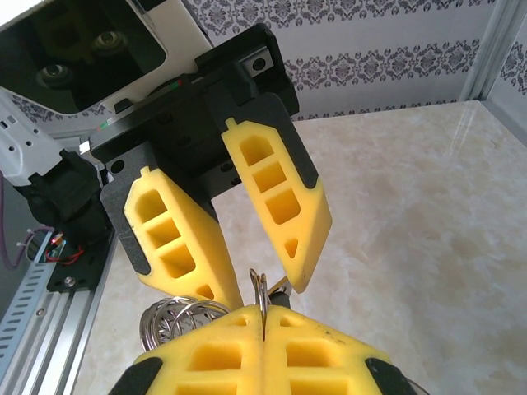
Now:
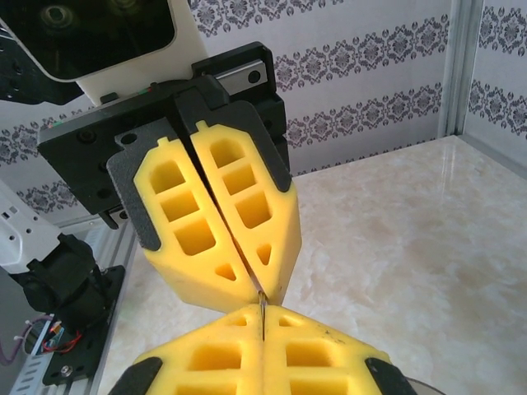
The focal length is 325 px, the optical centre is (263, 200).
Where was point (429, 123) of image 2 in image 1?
[455, 83]
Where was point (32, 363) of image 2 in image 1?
[35, 269]
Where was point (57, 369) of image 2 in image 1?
[60, 278]
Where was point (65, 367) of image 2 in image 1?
[68, 278]
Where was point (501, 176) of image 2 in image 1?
[515, 152]
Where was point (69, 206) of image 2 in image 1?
[69, 118]
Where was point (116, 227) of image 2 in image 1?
hidden
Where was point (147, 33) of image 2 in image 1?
moved
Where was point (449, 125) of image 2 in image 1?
[475, 88]
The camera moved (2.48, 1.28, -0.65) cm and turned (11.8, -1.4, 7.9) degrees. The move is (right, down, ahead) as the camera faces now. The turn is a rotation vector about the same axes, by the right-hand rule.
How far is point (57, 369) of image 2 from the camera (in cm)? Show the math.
Match in image 1: (60, 278)
Lens distortion: small
Corrected for the turn = (60, 278) rotated by (-11.8, 1.4, -7.9) degrees = (73, 381)
Parallax in x = 73 - 57 = 16 px
Pixels from centre = 73 - 263 = -190 px
Depth = (focal length * move right - pixels from centre * move ahead) / parallax = (325 * 2.48 - (-190) * (-0.65)) / 16 = (806 - 123.5) / 16 = 682.5 / 16 = 42.7 cm
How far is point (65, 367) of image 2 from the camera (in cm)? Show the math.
Match in image 1: (68, 278)
Lens distortion: small
Corrected for the turn = (68, 278) rotated by (-11.8, 1.4, -7.9) degrees = (81, 380)
Parallax in x = 81 - 65 = 16 px
Pixels from centre = 81 - 263 = -182 px
Depth = (focal length * move right - pixels from centre * move ahead) / parallax = (325 * 2.48 - (-182) * (-0.65)) / 16 = (806 - 118.3) / 16 = 687.7 / 16 = 43.0 cm
